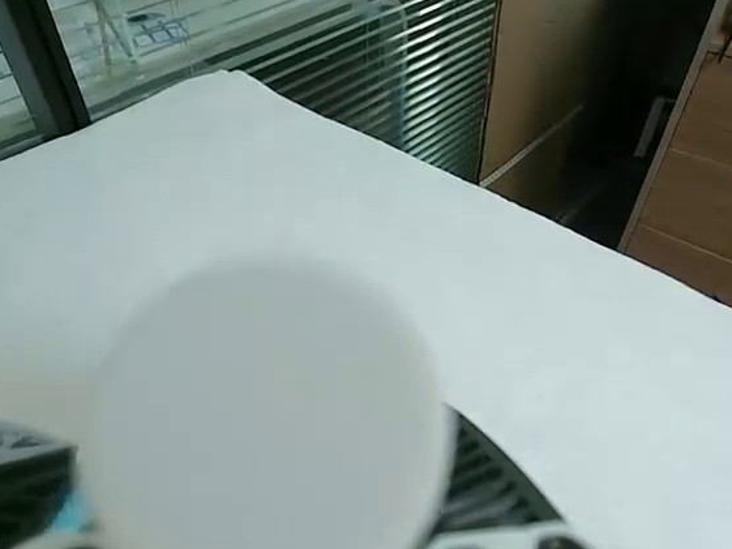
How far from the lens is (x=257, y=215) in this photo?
2.012 feet

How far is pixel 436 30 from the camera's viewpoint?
123.6 cm

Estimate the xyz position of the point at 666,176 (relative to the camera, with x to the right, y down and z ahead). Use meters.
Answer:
(0.754, -0.246, 1.484)

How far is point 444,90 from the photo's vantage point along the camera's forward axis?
4.461 ft

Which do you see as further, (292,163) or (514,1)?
(514,1)

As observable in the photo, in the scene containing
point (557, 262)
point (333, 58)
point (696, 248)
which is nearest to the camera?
point (557, 262)

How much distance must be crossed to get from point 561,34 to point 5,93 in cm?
142.3

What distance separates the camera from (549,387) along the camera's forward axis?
0.457 m

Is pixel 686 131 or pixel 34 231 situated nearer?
pixel 34 231

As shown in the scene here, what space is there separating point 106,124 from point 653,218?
1.368 meters

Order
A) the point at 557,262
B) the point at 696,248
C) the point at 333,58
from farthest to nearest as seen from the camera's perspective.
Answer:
the point at 696,248 → the point at 333,58 → the point at 557,262

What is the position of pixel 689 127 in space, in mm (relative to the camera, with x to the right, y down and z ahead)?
(752, -343, 1375)

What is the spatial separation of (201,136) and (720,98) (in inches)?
45.22

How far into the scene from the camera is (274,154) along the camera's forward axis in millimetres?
699

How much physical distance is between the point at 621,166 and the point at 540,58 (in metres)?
0.964

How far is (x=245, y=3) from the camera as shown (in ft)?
2.930

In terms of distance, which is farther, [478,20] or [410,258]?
[478,20]

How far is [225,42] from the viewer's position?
2.952 ft

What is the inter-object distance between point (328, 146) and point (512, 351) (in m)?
0.357

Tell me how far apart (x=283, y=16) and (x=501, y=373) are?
0.732 meters

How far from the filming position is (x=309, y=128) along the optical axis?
2.440 ft

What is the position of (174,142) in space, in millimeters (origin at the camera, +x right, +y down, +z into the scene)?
(-231, -159, 716)

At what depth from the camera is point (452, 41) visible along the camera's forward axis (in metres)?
1.292
